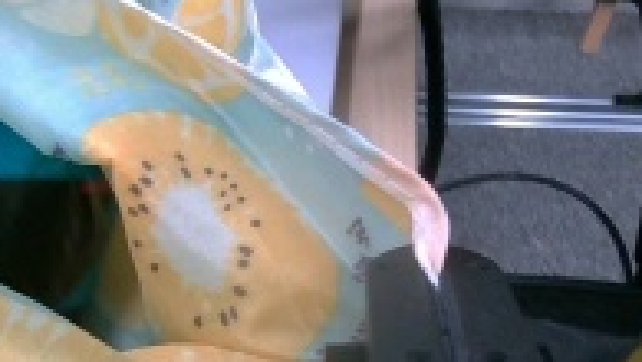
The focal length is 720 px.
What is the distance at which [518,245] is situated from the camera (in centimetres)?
109.0

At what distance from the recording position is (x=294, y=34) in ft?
0.995

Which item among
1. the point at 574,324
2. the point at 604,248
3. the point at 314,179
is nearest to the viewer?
the point at 314,179

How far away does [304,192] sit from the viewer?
0.518ft

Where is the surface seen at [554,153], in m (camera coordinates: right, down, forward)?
(0.399, -0.047, 1.209)

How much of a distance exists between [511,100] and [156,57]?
1178 millimetres

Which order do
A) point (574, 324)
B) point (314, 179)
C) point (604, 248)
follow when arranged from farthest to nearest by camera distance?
point (604, 248), point (574, 324), point (314, 179)

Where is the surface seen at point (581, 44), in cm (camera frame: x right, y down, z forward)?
(50.8, -26.5, 140.1)

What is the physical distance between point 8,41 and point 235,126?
6.2 cm

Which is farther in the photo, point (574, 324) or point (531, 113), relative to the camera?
point (531, 113)

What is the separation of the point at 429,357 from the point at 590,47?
4.718 ft

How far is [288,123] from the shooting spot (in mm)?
156

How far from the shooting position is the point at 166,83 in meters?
0.172

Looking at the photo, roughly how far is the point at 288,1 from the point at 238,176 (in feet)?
0.556

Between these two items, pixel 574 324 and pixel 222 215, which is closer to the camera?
pixel 222 215

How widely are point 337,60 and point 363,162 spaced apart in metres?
0.160

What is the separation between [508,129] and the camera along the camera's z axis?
4.082 ft

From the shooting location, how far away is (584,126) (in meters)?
1.244

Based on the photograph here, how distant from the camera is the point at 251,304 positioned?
0.163 metres

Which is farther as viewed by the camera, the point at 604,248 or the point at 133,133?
the point at 604,248

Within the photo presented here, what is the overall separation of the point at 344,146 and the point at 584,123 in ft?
3.919

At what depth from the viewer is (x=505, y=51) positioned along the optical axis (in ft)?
4.530

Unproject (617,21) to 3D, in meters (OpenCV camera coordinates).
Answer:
(0.598, -0.320, 1.449)
